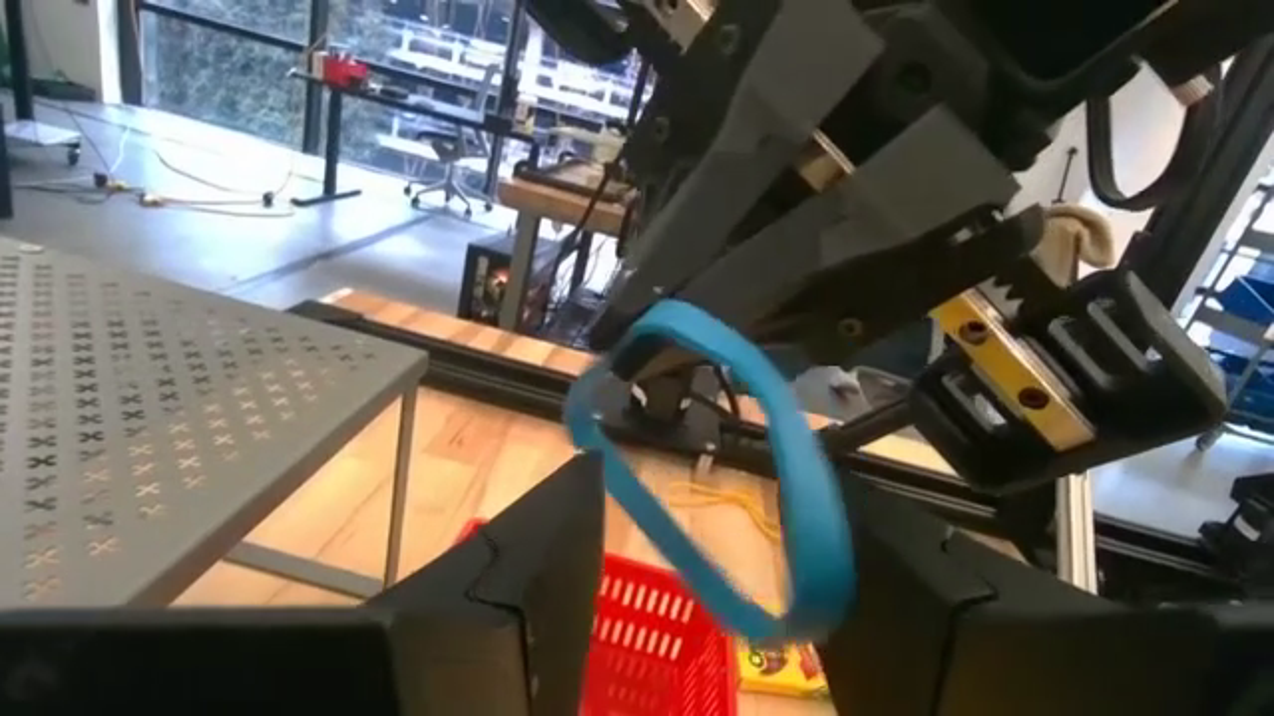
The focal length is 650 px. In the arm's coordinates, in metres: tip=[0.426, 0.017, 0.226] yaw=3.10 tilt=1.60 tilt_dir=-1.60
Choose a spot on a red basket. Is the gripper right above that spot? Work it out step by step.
Red basket: pixel (661, 655)
Going straight down, the gripper lands at: (700, 476)
Error right in the picture ≈ 0.053 m (as if seen from straight overhead; perspective puts the point's pixel left of the landing spot)
Error up in the picture ≈ 0.198 m (as if seen from straight overhead; perspective puts the point's pixel below the landing spot)
Picture right, in the arm's axes = (cos(yaw), sin(yaw)) = (cos(3.10), sin(3.10)) = (-0.999, 0.042)
Picture up, in the arm's axes = (-sin(yaw), cos(yaw)) = (-0.042, -0.999)
Move = error right × picture right + error up × picture up = 0.053 × (-0.999, 0.042) + 0.198 × (-0.042, -0.999) = (-0.061, -0.196) m
Goal = tip + move = (0.426, 0.017) + (-0.061, -0.196) = (0.365, -0.179) m
Length of the move = √((-0.061)² + (-0.196)²) = 0.205 m
Lined up (within 0.02 m)? 0.205 ≥ 0.02, so no
